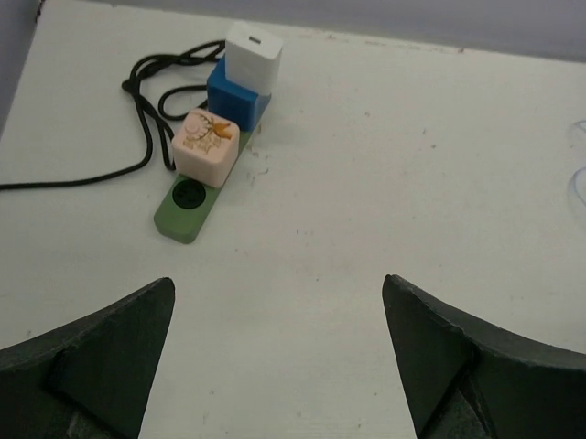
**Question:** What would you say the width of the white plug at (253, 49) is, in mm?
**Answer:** Approx. 55 mm

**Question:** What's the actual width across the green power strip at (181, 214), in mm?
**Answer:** Approx. 51 mm

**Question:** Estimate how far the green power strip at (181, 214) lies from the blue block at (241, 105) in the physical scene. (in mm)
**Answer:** Approx. 139 mm

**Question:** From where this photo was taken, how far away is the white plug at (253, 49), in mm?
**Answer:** Approx. 346 mm

